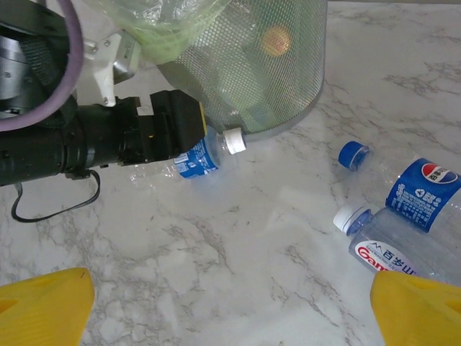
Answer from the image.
To grasp the red-and-white label at x=379, y=255, the jaws have to slide right.
From the fingertips, the distance to the blue cap at x=354, y=151 comes to 26 cm.
